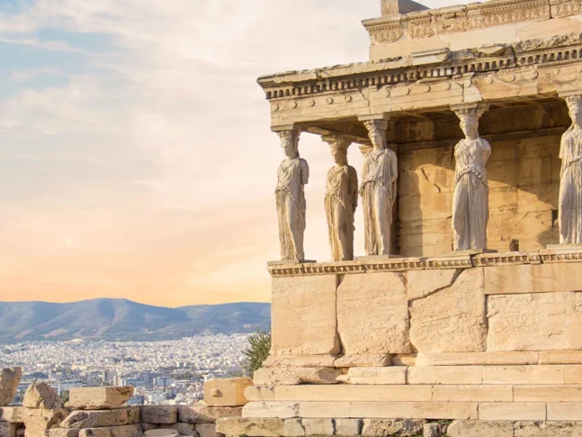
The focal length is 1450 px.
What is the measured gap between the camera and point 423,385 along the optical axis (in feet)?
56.2

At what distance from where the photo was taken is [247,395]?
60.6 feet

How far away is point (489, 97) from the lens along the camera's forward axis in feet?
57.3

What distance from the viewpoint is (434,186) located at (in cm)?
2044

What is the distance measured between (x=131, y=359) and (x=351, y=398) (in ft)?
169

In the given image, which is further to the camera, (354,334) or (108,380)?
(108,380)

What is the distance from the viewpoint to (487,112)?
19.8 metres

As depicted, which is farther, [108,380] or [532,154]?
[108,380]

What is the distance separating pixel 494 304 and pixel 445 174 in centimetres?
360

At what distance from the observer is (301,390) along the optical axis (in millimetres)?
17999

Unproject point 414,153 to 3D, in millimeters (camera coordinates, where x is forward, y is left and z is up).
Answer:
(20649, -1757, 923)

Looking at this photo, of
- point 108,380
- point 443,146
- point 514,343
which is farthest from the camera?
point 108,380

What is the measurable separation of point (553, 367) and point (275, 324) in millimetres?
3964

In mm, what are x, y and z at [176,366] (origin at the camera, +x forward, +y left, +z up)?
(54156, 4252, -5493)

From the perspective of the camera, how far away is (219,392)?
20.3 meters

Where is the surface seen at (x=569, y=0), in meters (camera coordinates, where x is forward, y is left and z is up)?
(19.88, -3.84, 3.00)

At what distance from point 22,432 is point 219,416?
314cm

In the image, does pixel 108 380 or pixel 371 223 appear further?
pixel 108 380

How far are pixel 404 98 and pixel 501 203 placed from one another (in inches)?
106

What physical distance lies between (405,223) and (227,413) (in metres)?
3.67

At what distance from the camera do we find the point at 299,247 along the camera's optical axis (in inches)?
739

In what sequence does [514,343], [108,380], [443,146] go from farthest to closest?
1. [108,380]
2. [443,146]
3. [514,343]

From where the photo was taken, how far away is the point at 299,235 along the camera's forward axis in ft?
61.6
